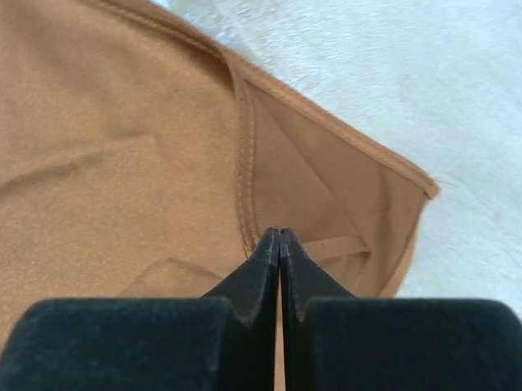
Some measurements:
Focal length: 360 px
### What's the approach-axis offset to the cloth near [124, 149] from the fingertips? Spell it out.
three centimetres

### How far is the cloth near [124, 149] laterally from where the fingertips are? Spell it out.
left by seven centimetres

